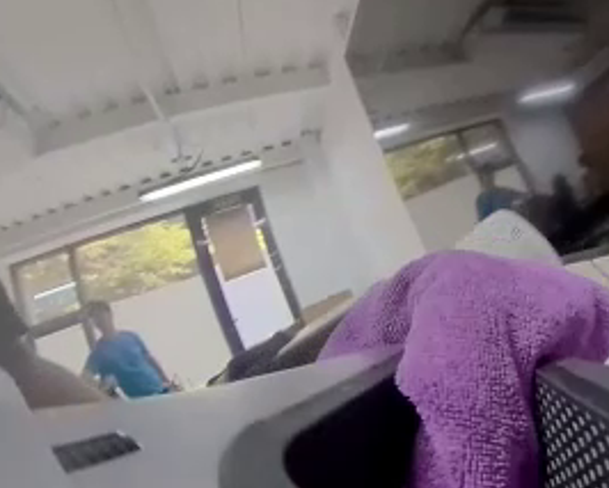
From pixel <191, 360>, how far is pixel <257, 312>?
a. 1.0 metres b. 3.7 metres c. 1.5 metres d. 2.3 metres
a. 1.0 metres
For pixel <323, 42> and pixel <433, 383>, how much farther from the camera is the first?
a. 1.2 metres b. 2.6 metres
b. 2.6 metres
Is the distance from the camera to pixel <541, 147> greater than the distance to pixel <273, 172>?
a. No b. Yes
a. No
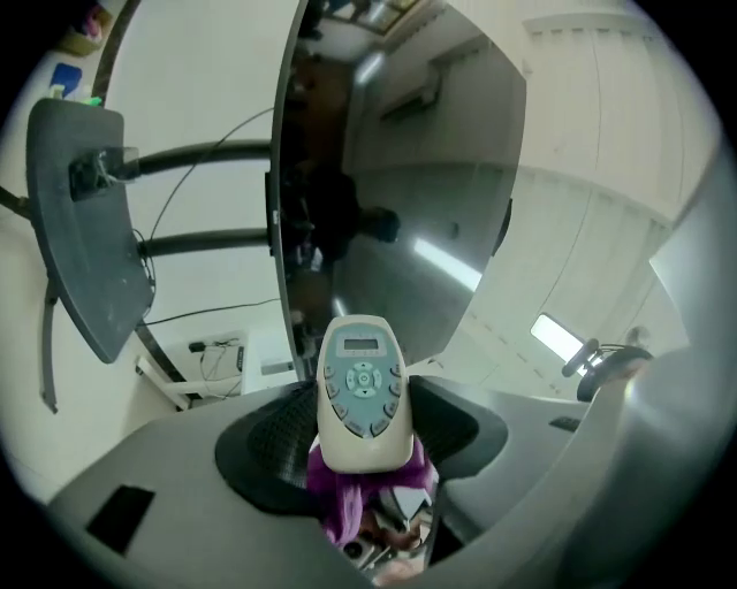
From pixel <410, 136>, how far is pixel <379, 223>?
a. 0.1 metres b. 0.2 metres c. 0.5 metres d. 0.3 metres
b. 0.2 metres
